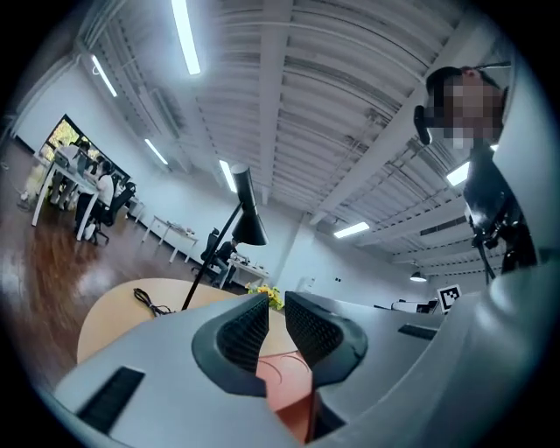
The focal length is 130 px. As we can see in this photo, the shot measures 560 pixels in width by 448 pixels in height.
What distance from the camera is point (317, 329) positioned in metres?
0.06

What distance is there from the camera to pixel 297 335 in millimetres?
84

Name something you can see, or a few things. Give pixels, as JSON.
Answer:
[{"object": "orange box", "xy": [289, 386]}]
